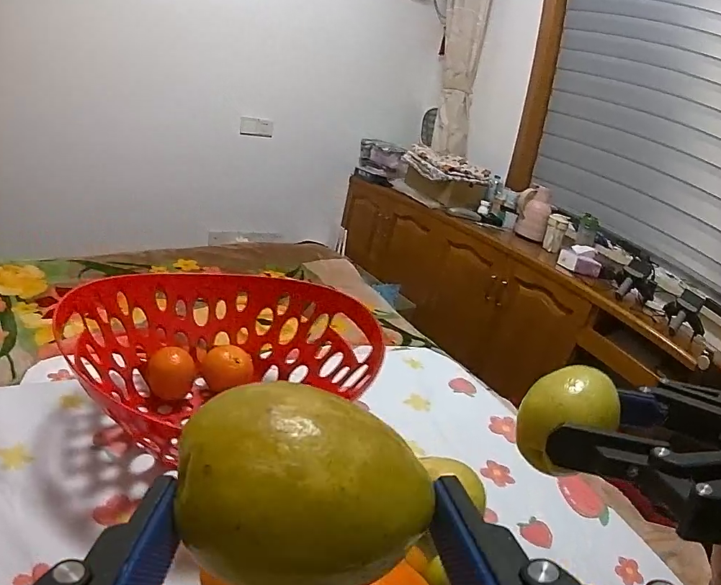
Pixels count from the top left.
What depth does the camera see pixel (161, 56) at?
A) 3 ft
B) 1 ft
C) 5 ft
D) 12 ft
C

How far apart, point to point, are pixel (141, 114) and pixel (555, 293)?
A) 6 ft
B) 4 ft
A

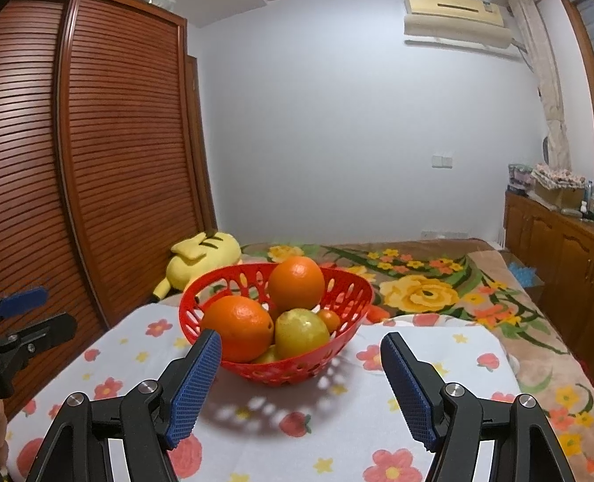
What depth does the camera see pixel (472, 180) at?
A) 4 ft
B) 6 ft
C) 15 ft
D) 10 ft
B

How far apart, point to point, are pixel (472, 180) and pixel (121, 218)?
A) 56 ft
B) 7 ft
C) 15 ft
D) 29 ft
B

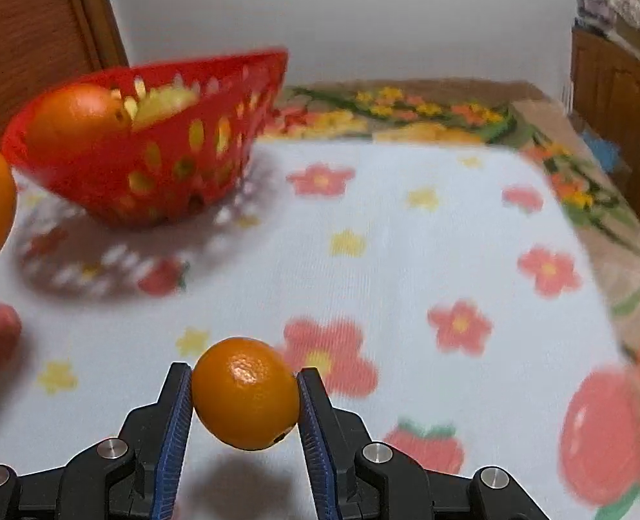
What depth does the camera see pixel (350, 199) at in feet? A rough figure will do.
1 ft

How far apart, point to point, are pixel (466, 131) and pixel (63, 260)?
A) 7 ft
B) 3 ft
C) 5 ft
B

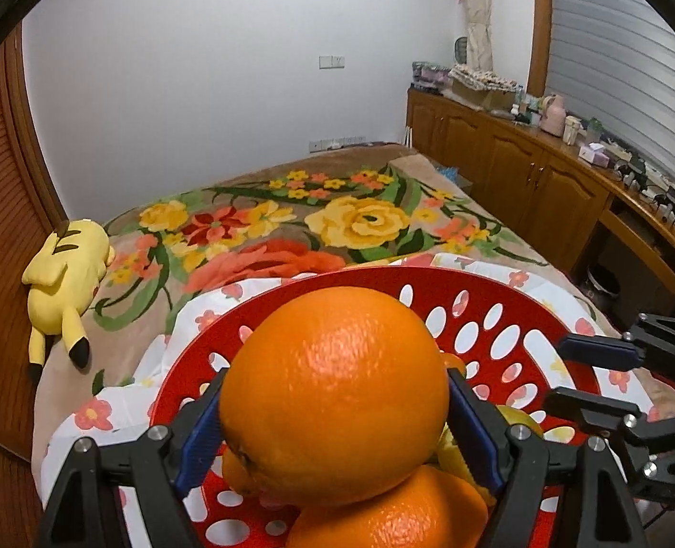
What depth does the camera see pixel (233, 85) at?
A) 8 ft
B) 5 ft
B

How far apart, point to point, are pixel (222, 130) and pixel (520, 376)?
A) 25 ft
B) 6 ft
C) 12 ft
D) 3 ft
B

